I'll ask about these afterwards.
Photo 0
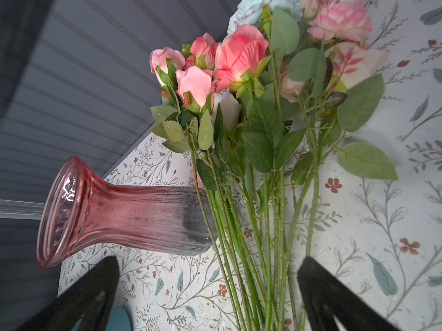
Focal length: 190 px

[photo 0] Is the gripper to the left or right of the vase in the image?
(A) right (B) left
(A) right
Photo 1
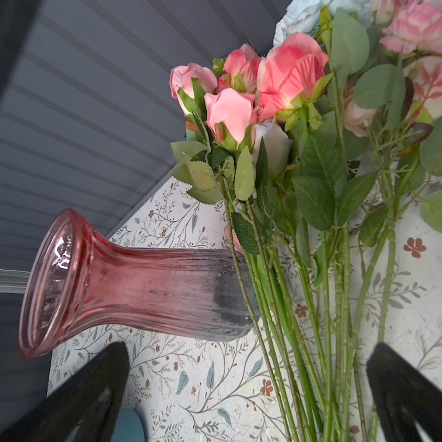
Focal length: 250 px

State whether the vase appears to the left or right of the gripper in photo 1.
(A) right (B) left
(B) left
